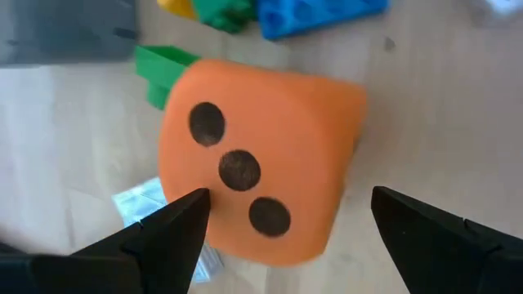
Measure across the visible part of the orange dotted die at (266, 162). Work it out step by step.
True size ≈ 8.3 cm
Edges: (160, 134), (344, 183)
Apparent size = sqrt((344 - 160)^2 + (183 - 134)^2) = 190 px
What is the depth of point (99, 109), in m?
0.253
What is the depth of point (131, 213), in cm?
23.2
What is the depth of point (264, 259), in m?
0.117
